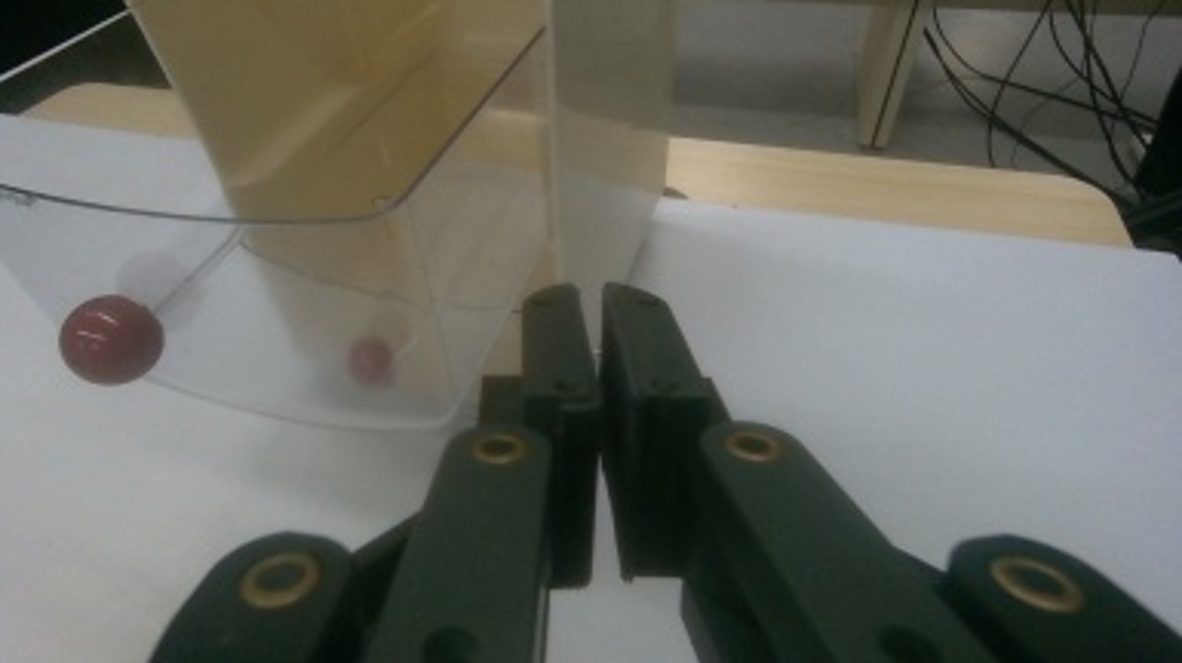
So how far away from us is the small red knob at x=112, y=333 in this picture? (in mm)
Approximately 122 mm
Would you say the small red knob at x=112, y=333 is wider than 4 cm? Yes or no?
No
